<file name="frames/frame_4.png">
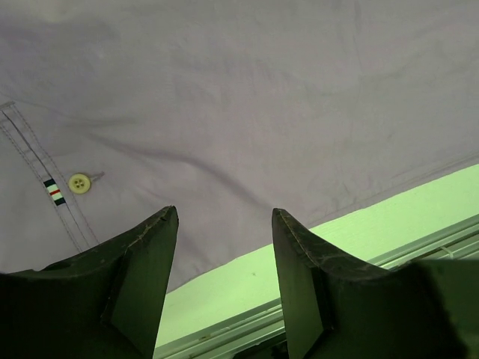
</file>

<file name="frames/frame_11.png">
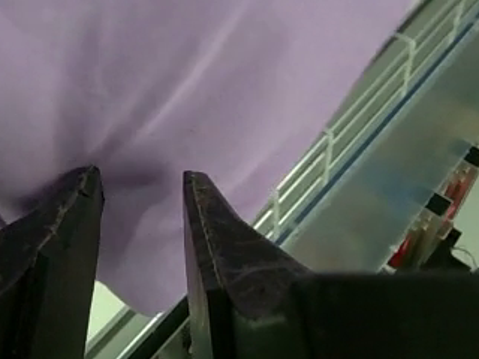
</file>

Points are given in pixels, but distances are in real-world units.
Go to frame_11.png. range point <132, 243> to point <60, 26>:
0.082 m
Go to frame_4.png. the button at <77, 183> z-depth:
0.224 m
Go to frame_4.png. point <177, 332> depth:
0.316 m
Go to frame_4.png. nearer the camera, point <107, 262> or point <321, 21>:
point <107, 262>
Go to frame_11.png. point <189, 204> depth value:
0.124 m
